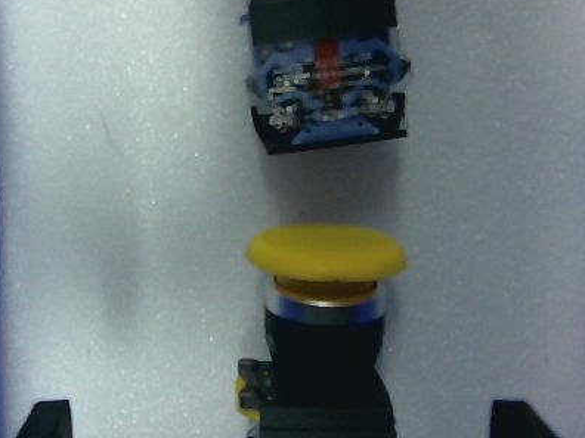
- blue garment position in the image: No blue garment in this image.
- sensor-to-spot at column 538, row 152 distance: 7.5 inches.
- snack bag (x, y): No snack bag in this image.
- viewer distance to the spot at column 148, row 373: 7.6 inches.
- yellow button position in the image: column 327, row 365
